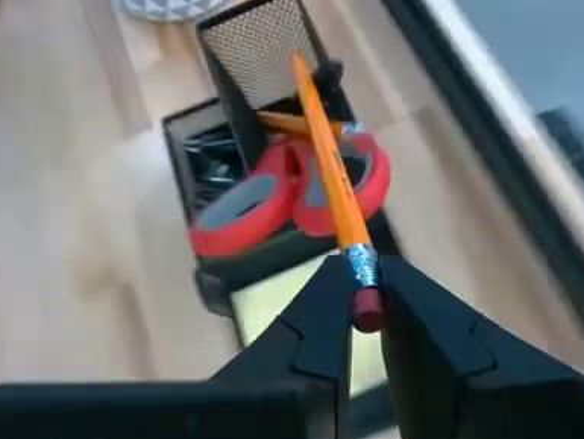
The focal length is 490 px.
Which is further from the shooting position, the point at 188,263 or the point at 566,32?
the point at 566,32

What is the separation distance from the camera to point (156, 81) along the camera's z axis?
0.364 meters

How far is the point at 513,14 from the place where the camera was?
4.044 feet

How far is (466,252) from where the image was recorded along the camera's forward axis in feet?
0.920

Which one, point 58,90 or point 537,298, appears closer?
point 537,298

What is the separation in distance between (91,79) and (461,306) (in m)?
0.370

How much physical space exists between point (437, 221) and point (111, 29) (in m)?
0.291

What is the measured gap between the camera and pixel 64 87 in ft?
1.252

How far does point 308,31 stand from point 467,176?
131 millimetres

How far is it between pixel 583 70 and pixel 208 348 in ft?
4.014

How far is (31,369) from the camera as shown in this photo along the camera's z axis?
12.62 inches

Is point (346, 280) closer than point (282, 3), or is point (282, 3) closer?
point (346, 280)

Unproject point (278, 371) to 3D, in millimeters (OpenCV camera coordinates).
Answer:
(-2, 18, 60)

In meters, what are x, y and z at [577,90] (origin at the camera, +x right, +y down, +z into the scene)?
(0.693, -0.313, 1.132)

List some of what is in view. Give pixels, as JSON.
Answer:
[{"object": "orange pencil", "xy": [328, 157]}, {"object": "red-handled scissors", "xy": [284, 189]}, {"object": "mesh cup", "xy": [264, 44]}]

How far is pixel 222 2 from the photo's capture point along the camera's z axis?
1.163 feet

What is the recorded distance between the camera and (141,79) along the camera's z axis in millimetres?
368

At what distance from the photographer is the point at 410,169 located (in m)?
0.302
